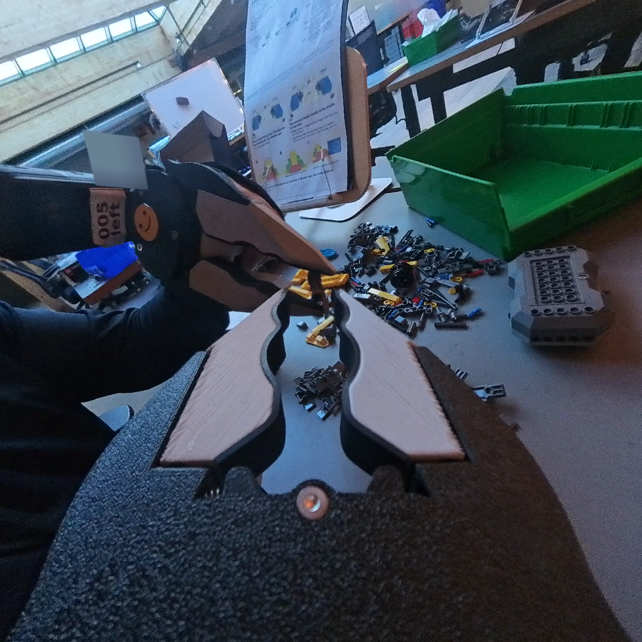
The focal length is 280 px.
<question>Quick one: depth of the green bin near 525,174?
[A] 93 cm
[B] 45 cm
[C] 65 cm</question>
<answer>[B] 45 cm</answer>
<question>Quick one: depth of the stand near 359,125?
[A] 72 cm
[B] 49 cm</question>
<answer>[B] 49 cm</answer>
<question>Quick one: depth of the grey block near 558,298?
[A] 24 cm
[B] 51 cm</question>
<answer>[A] 24 cm</answer>
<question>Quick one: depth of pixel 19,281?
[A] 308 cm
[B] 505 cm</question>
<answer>[A] 308 cm</answer>
